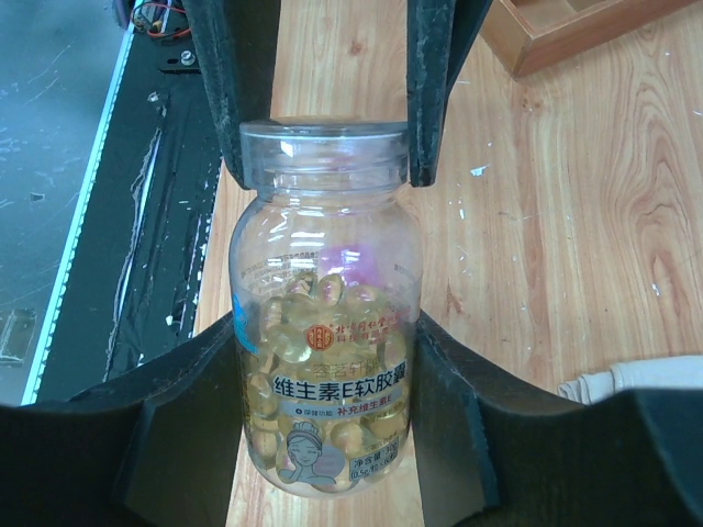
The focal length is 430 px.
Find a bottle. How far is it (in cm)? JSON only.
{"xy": [325, 249], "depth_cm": 9.1}
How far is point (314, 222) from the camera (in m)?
0.091
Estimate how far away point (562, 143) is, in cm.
36.0
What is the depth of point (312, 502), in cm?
29.1
